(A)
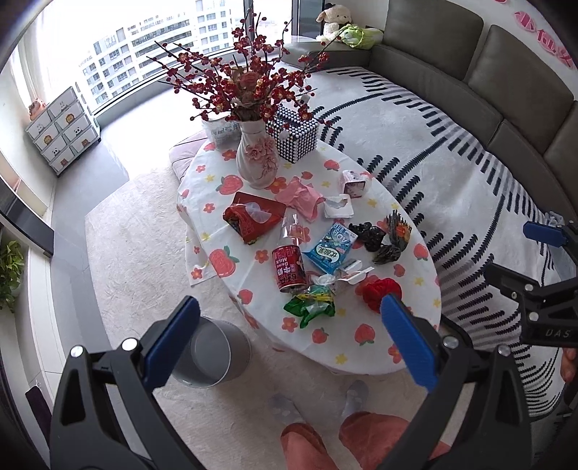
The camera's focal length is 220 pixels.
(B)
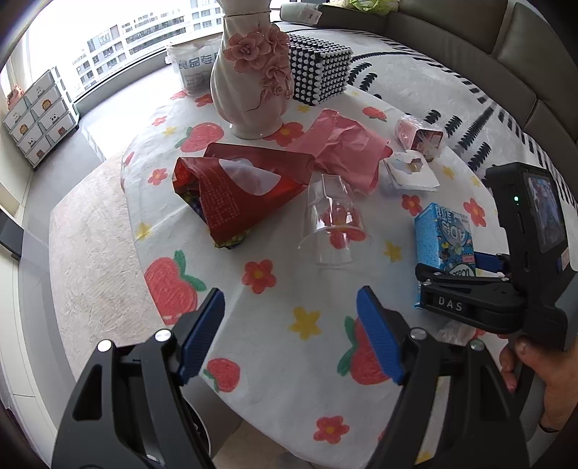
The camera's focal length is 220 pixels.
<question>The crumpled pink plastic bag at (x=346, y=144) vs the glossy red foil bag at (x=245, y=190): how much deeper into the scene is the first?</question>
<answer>Roughly 0.04 metres.</answer>
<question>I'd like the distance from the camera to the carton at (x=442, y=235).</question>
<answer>Roughly 0.19 metres.</answer>
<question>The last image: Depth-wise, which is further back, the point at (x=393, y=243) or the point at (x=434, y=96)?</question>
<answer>The point at (x=434, y=96).</answer>
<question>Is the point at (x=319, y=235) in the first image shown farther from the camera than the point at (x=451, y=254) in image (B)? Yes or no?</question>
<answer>Yes.</answer>
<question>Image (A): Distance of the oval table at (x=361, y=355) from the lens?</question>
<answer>Roughly 0.42 metres.</answer>
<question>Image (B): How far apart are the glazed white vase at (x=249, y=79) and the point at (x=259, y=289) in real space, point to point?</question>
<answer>Roughly 0.23 metres.</answer>
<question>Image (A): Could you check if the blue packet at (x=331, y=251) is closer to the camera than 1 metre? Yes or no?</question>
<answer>Yes.</answer>
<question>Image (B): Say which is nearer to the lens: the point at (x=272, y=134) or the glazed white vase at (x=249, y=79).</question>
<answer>The glazed white vase at (x=249, y=79).</answer>
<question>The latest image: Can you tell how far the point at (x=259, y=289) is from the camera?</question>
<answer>Roughly 0.21 metres.</answer>
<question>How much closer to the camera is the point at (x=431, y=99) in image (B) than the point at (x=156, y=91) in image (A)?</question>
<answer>1.45 metres.</answer>
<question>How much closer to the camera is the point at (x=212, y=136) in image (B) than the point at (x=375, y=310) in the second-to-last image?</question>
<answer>0.14 metres.</answer>
